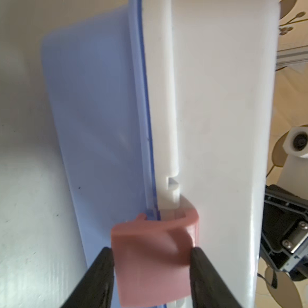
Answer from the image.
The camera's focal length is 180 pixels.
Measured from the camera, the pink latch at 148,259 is 3.5 inches away.
